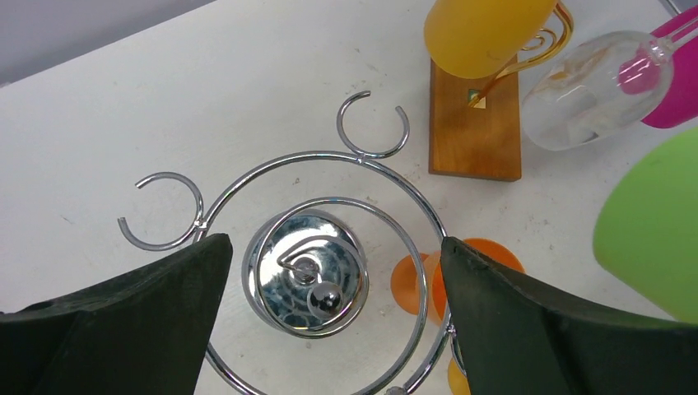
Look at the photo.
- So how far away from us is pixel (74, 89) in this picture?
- about 17.6 in
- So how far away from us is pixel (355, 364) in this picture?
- about 16.5 in
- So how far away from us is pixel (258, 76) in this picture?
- about 18.7 in
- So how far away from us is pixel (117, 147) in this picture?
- about 17.2 in
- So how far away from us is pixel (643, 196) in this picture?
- about 5.7 in
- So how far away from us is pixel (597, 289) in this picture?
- about 18.3 in
